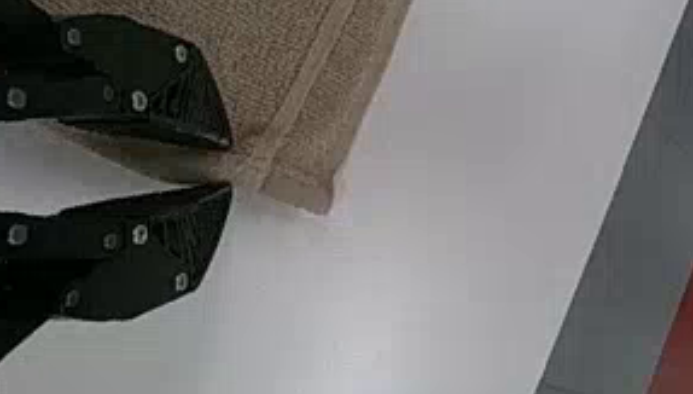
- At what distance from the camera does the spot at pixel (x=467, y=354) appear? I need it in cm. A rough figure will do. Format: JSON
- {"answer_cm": 29}
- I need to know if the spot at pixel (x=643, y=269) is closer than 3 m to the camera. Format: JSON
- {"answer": true}
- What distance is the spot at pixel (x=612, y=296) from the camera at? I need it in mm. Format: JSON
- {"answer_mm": 1552}
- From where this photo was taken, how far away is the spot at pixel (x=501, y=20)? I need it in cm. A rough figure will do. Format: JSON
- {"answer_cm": 26}
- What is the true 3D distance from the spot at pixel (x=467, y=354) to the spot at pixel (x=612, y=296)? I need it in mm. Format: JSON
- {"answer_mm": 1487}
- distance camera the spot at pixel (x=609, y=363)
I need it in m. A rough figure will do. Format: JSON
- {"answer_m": 1.61}
